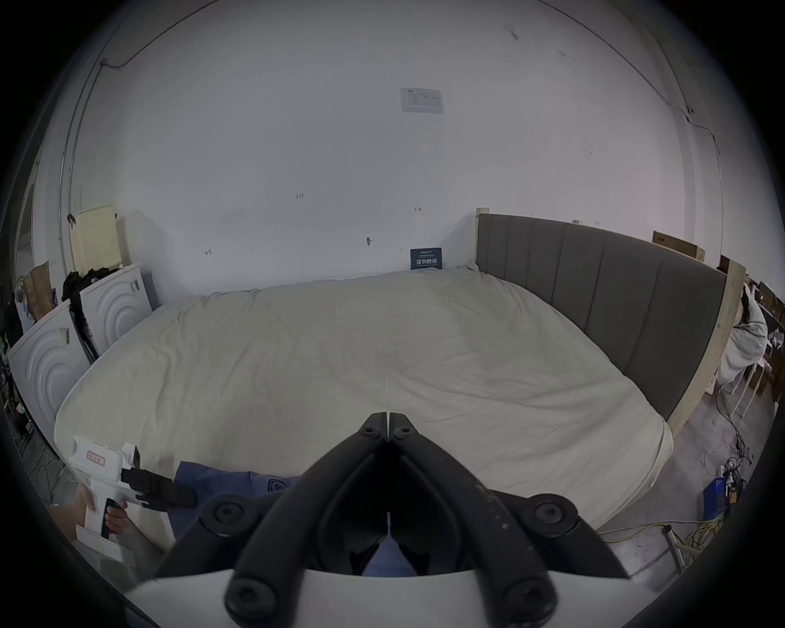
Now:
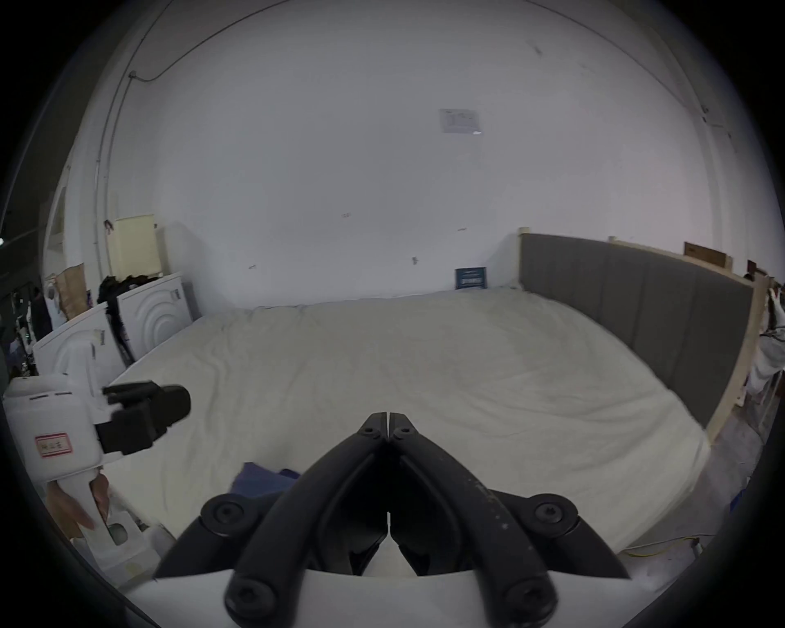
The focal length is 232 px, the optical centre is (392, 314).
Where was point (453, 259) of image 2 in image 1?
[409, 239]
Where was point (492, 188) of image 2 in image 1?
[450, 168]
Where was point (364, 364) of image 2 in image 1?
[304, 346]
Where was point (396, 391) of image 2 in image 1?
[331, 374]
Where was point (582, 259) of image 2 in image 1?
[537, 240]
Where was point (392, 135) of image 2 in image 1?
[349, 114]
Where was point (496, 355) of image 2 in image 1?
[439, 336]
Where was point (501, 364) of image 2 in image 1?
[442, 345]
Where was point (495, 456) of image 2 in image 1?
hidden
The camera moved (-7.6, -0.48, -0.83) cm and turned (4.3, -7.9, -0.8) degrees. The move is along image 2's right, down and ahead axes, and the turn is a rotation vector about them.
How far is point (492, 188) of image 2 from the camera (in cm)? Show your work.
Match in image 1: (450, 168)
Lens distortion: too large to triangulate
Depth ≈ 106.2 cm
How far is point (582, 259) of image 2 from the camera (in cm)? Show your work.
Match in image 1: (537, 240)
Lens distortion: too large to triangulate
Depth ≈ 60.2 cm
